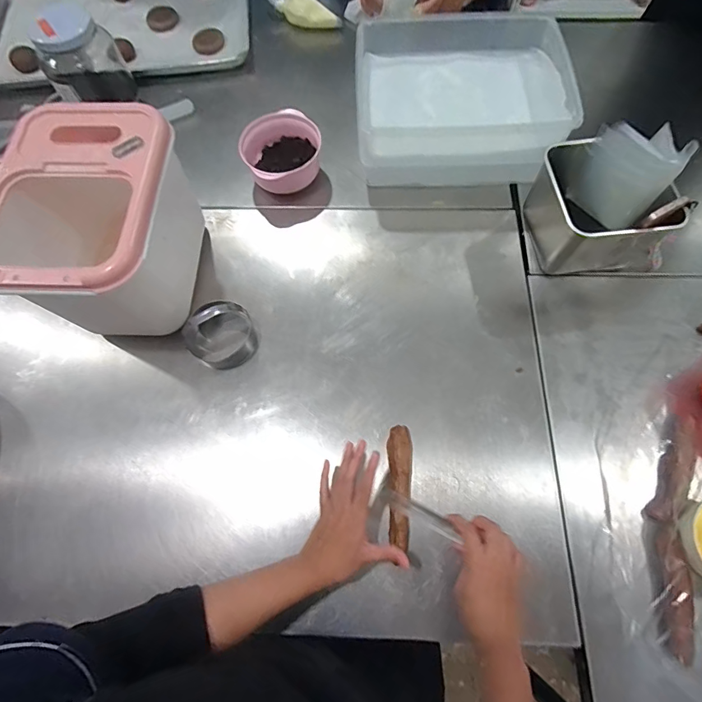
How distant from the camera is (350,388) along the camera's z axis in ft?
2.04

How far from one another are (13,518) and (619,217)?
0.98m

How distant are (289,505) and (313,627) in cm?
15.0

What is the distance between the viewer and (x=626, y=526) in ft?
1.75

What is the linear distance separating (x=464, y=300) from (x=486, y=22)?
549 mm

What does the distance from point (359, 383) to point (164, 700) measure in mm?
433

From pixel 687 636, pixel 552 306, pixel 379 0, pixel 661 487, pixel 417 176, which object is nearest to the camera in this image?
pixel 687 636

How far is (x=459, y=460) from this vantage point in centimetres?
58.3

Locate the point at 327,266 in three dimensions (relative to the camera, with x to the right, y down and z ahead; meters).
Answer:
(-0.042, -0.148, 0.703)

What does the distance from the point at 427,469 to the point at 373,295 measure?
294 millimetres

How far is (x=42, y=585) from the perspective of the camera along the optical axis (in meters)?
0.52

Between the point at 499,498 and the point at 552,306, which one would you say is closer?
the point at 499,498

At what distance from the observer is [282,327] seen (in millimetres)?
661

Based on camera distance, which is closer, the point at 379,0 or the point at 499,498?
the point at 499,498

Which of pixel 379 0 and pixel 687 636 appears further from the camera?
pixel 379 0

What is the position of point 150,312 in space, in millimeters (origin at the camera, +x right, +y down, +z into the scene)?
(-297, -58, 594)

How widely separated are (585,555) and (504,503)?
0.12m

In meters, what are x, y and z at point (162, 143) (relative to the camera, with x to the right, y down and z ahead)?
(-0.252, -0.277, 0.535)

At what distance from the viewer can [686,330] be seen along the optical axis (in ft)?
2.09

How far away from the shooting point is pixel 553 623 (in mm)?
509

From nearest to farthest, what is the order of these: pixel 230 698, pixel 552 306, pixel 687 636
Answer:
pixel 230 698 → pixel 687 636 → pixel 552 306

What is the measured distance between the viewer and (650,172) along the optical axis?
547 mm

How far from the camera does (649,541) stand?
51.7 centimetres
